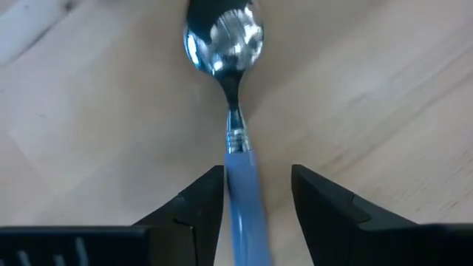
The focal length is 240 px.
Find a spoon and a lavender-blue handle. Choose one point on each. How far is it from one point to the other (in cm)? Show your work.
Spoon: at (224, 26), depth ≈ 9.9 cm
Lavender-blue handle: at (252, 253), depth ≈ 11.0 cm
Difference across the image ≈ 10.1 cm
Depth difference = 11.0 − 9.9 = 1.1 cm
Total distance = √(difference across the image² + depth difference²) = √(10.1² + 1.1²) = 10.2 cm
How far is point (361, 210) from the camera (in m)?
0.07
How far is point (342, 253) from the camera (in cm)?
6.5
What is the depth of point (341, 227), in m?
0.07
